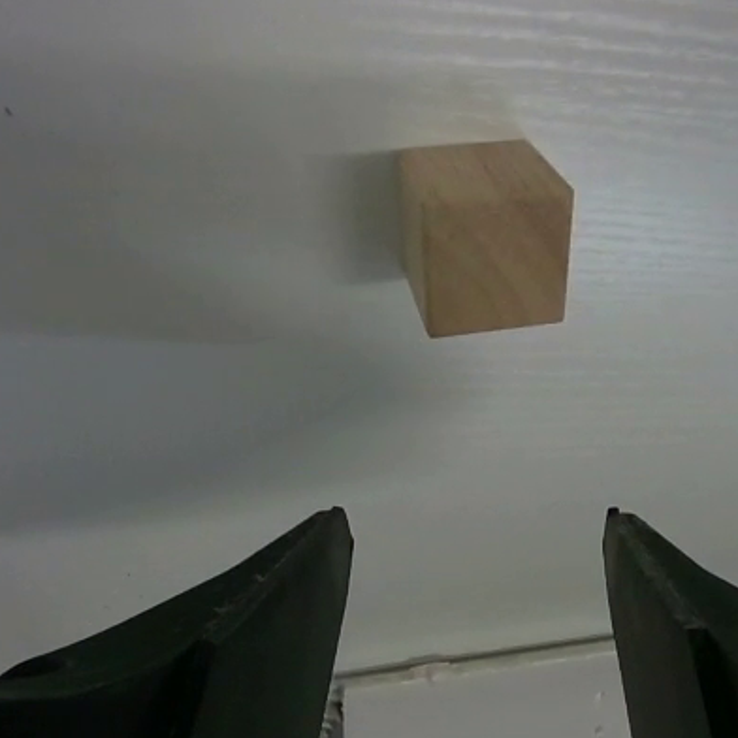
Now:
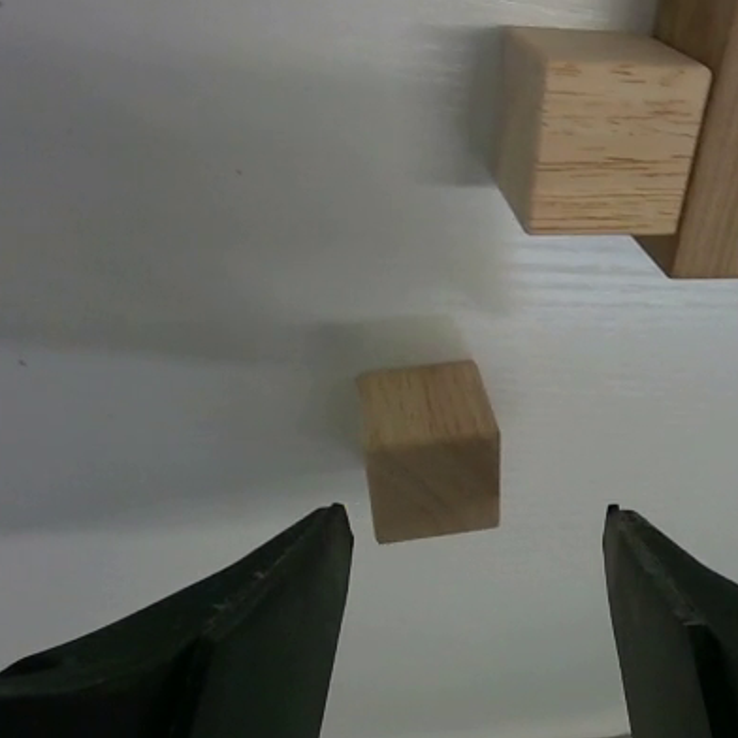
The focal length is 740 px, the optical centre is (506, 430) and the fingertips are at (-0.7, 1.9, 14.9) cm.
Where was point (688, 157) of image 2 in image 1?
out of view
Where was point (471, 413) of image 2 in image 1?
[538, 176]
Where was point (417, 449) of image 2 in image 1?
[482, 205]
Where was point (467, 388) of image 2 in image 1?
[528, 159]
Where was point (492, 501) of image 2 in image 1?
[559, 286]
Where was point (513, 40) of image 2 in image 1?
out of view
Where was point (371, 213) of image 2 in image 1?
out of view
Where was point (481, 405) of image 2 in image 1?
[547, 171]
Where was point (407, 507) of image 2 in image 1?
[465, 287]
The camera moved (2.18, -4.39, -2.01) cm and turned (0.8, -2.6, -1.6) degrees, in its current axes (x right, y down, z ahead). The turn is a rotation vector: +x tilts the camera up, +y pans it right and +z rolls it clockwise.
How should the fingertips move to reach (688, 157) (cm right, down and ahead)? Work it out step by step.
Same point in image 1: out of view, so can't triangulate
Depth ≈ 13.0 cm
Right of the camera = (x − centre x) × depth ÷ focal length = (688 − 506) × 13.0 ÷ 740 = 3.2 cm
Down from the camera = (y − centre y) × depth ÷ focal length = (157 − 430) × 13.0 ÷ 740 = -4.8 cm
Offset = (right, down, depth) − fingertips = (3.2, -4.8, 13.0) − (-0.7, 1.9, 14.9) = (3.9, -6.7, -1.9) cm
If I closed now, would that point be between the fingertips? no
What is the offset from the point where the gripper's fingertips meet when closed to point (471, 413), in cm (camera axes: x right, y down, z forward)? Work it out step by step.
Same point in image 1: (538, 176)
Lens distortion: small
With the camera's turn undone = (538, 176) rotated by (-0.8, 2.6, 1.6) degrees = (578, 188)
Parallax in y = 188 − 413 = -225 px
Pixels from centre = 188 − 430 = -242 px
Depth = (focal length × move down − pixels from centre × move ahead) ÷ parallax = (740 × (-4.39) − (-242) × (-2.01)) ÷ (-225) = (-3248.6 − 486.42) ÷ (-225) = -3735.02 ÷ (-225) = 16.6 cm
Right of the camera = (x − centre x) × depth ÷ focal length = (471 − 506) × 16.6 ÷ 740 = -0.8 cm
Down from the camera = (y − centre y) × depth ÷ focal length = (413 − 430) × 16.6 ÷ 740 = -0.4 cm
Offset = (right, down, depth) − fingertips = (-0.8, -0.4, 16.6) − (-0.7, 1.9, 14.9) = (-0.1, -2.3, 1.7) cm
If I closed now, would that point be between the fingertips? no
